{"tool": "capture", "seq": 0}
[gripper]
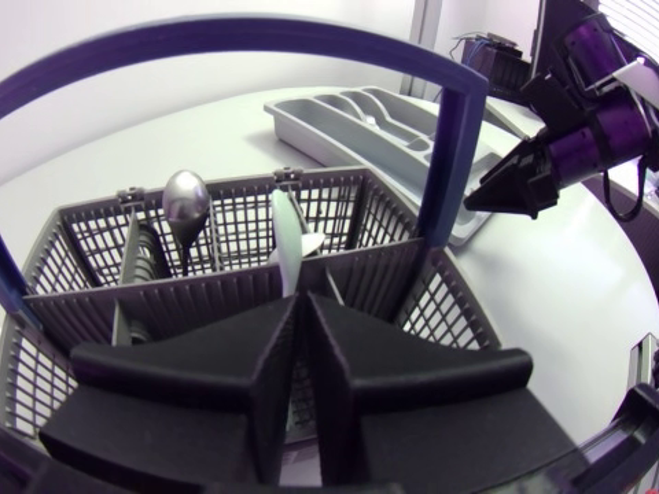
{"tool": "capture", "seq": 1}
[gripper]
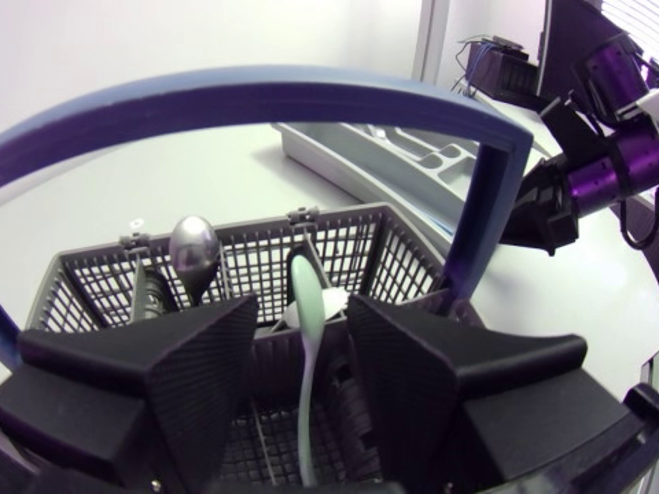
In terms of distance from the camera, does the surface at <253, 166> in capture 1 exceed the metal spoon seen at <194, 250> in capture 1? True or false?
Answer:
true
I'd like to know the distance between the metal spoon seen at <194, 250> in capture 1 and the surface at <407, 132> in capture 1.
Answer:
52.7 centimetres
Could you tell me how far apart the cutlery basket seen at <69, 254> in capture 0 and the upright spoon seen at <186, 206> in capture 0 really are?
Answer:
9.6 centimetres
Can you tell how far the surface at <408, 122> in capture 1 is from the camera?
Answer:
6.2 centimetres
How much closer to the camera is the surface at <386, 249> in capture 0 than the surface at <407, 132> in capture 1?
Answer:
41.8 centimetres
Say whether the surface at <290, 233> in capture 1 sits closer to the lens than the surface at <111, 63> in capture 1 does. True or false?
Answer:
true
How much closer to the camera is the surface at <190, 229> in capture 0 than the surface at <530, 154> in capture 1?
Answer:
44.6 centimetres
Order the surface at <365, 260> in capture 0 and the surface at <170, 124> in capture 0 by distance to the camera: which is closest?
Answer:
the surface at <365, 260> in capture 0
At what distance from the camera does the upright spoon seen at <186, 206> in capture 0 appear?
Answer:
17.1 centimetres
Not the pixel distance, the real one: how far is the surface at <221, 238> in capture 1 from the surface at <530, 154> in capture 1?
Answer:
74.5 centimetres
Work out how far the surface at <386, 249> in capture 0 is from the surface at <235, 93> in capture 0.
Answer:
66.4 centimetres
